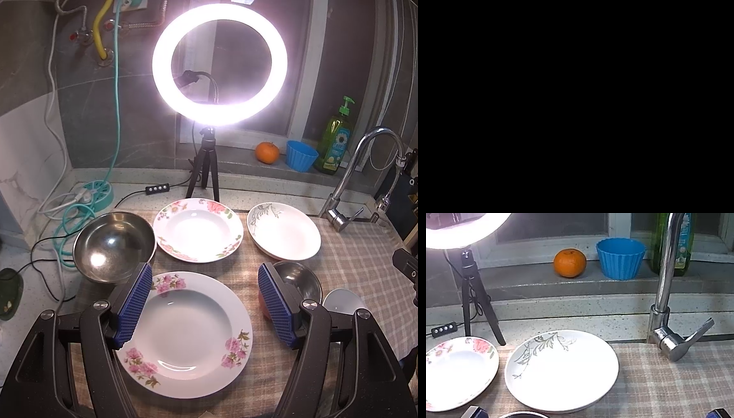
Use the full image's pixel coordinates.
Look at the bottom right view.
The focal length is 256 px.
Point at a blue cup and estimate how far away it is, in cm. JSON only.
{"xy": [620, 258], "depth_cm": 51.9}
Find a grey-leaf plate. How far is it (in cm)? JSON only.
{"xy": [562, 370], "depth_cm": 42.9}
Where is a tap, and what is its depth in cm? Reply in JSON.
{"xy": [662, 294], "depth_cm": 41.7}
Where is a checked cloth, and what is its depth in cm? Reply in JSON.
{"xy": [678, 399], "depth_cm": 38.0}
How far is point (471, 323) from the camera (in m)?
0.588
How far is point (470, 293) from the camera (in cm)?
51.3
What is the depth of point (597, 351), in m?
0.441
